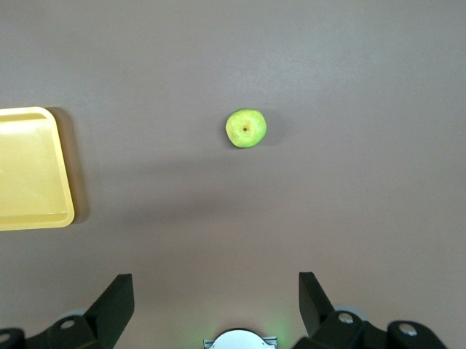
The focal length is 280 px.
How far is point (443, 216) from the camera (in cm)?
61.4
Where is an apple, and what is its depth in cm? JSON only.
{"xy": [246, 125], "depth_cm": 52.4}
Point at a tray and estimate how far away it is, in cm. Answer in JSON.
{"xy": [36, 200], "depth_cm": 63.7}
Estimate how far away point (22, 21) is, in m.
0.558
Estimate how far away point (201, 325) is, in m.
0.698
